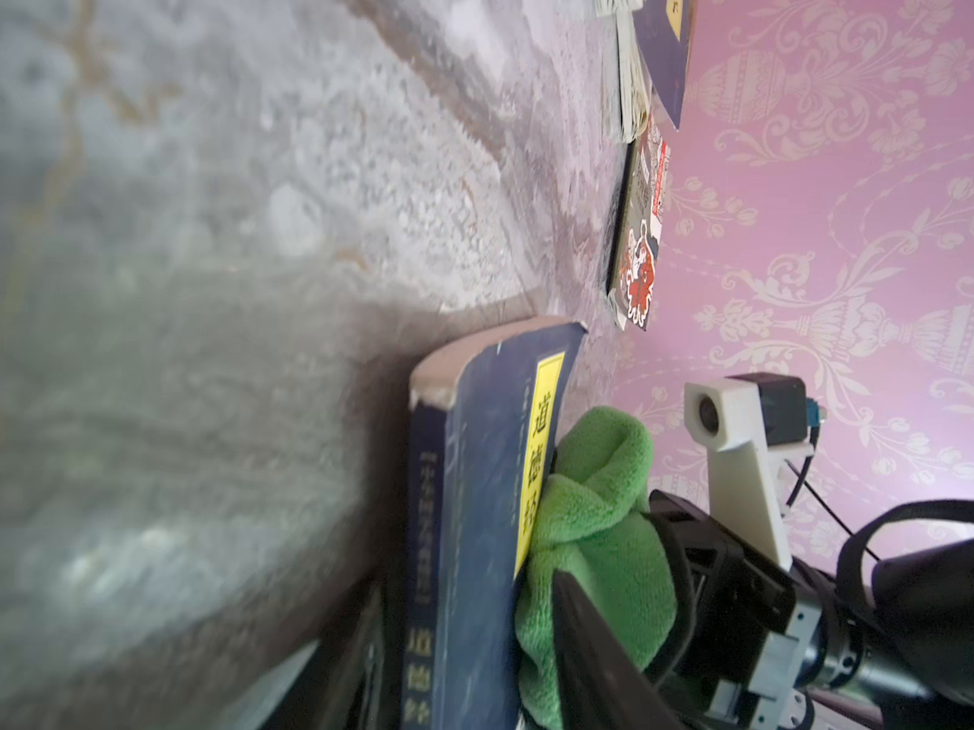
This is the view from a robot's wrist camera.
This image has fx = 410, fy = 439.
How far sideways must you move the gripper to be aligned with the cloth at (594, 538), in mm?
right by 56 mm
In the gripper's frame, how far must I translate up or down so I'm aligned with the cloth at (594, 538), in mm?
down by 63 mm
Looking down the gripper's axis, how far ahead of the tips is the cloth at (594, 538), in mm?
about 70 mm
